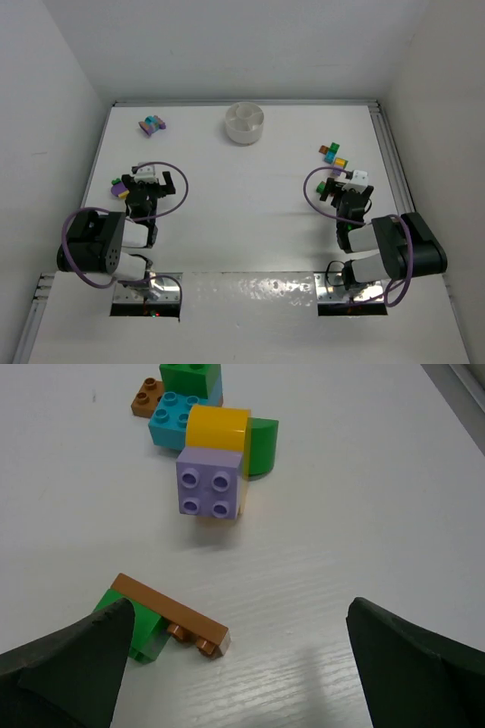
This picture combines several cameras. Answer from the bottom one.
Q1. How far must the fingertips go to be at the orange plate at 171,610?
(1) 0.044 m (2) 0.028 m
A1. 1

